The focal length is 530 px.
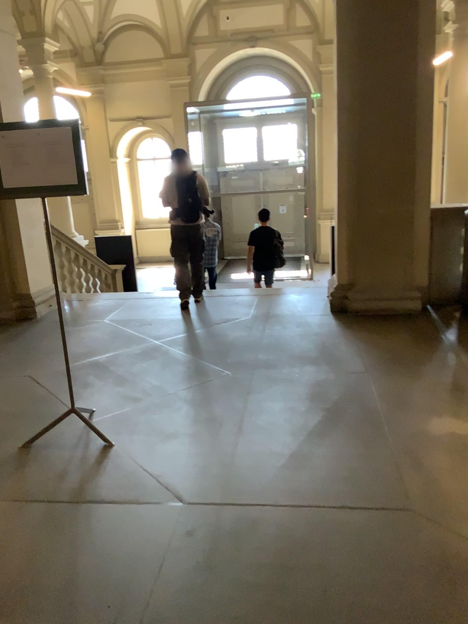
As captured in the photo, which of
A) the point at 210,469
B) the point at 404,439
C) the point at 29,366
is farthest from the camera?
the point at 29,366

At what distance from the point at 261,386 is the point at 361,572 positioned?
6.10 ft

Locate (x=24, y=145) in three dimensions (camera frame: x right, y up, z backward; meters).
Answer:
(-1.14, 0.91, -2.88)

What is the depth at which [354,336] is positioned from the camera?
4794 mm

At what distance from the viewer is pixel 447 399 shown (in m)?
3.44

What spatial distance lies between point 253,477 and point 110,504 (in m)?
0.70

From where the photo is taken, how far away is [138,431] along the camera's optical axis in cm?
322

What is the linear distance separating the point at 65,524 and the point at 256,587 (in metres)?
0.95

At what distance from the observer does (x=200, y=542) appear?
222 centimetres

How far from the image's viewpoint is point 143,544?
223cm

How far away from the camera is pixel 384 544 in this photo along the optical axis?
2.14m

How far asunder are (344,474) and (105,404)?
1.74 meters

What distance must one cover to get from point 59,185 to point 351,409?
2185 mm

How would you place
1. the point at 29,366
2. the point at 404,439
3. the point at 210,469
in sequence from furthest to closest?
1. the point at 29,366
2. the point at 404,439
3. the point at 210,469

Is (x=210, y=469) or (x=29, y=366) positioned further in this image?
(x=29, y=366)

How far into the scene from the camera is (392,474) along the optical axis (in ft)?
8.61

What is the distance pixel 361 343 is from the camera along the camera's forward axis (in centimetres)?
458

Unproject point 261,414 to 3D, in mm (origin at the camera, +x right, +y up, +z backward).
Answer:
(172, -643, -3353)

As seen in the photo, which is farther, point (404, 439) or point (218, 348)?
point (218, 348)

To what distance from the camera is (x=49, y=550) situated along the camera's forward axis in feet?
7.33

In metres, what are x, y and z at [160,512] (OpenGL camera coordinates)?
(-0.33, -0.92, -2.44)

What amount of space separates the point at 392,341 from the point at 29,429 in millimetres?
2985
